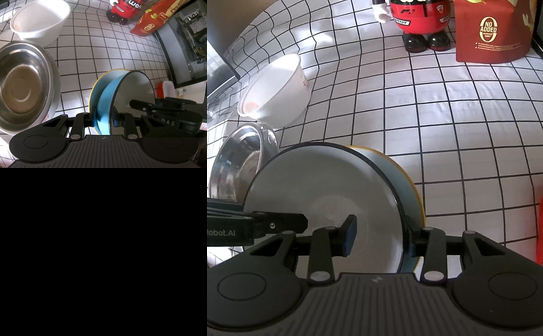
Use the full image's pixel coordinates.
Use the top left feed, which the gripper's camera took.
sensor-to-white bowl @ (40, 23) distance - 0.19 metres
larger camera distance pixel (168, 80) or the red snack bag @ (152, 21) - Pixel (168, 80)
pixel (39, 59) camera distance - 0.14 metres
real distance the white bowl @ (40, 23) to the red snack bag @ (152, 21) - 0.38 metres
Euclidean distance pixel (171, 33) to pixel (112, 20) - 0.30 metres
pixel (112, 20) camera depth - 0.31 metres
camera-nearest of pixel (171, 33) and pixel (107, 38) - Pixel (107, 38)
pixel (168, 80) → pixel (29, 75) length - 0.54 metres
